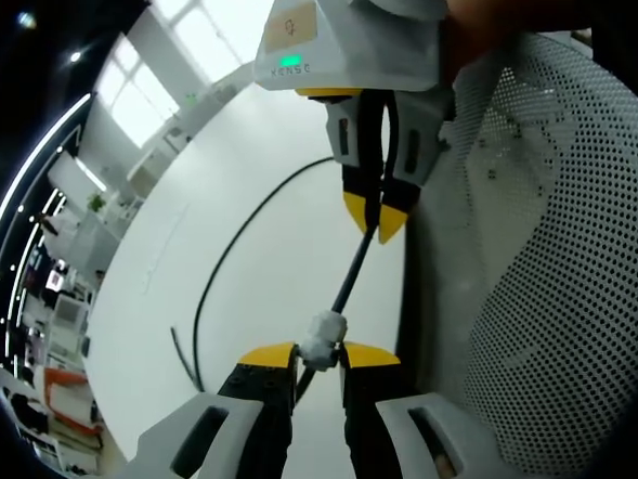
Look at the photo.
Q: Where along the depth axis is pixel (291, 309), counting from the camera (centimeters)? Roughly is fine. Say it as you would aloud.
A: twenty-seven centimetres
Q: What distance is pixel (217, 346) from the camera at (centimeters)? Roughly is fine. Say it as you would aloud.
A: twenty-eight centimetres
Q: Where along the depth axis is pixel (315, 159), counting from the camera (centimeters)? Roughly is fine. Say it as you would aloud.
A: forty-two centimetres
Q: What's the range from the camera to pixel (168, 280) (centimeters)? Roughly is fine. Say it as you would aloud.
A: forty-two centimetres
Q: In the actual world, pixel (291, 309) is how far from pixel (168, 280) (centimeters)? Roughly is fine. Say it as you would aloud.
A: thirty-three centimetres
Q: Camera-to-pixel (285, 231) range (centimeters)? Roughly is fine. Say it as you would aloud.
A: thirty-five centimetres
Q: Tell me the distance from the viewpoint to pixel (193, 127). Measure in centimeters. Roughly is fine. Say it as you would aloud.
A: one hundred twenty-nine centimetres
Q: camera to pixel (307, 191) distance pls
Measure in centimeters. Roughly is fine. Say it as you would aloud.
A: thirty-eight centimetres
